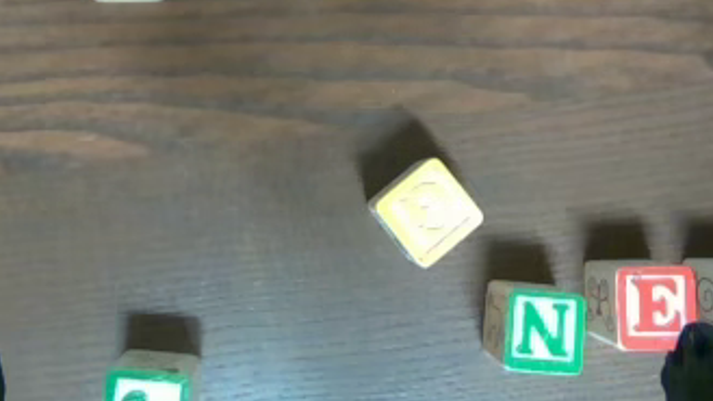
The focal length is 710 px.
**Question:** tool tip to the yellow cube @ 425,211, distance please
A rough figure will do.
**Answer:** 7 inches.

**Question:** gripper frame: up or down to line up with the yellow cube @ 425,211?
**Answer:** Down.

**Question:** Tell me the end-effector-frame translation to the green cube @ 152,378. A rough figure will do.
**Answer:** Left by 2 inches, down by 5 inches, forward by 4 inches.

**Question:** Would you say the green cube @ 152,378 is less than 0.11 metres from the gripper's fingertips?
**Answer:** No.

